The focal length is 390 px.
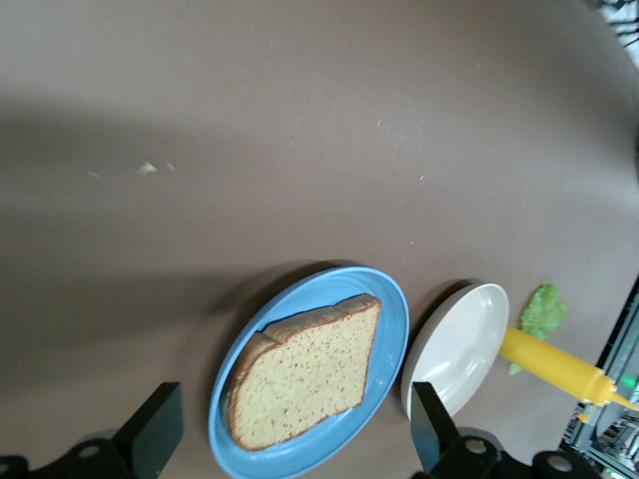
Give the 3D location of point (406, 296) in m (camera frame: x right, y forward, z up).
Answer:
(0.088, 0.403, -0.055)

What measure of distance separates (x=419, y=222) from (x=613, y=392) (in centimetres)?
37.4

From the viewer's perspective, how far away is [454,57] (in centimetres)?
32.8

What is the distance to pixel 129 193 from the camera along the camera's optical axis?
0.20 m

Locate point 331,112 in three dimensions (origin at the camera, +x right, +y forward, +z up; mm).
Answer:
(6, 268, 91)

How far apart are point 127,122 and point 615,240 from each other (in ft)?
3.28

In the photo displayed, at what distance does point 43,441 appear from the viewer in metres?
0.22

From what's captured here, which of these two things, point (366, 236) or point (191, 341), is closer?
point (191, 341)

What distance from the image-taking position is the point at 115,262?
0.21m

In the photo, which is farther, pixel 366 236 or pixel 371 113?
pixel 366 236

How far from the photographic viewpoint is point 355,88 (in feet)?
0.90

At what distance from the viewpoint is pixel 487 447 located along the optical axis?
102 millimetres

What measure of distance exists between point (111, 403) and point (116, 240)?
4.18 inches

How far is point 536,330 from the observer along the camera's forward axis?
0.67m

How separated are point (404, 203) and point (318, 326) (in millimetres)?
137

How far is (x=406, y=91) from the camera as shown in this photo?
0.31m

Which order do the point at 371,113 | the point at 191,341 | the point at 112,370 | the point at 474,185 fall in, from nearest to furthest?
the point at 112,370, the point at 191,341, the point at 371,113, the point at 474,185
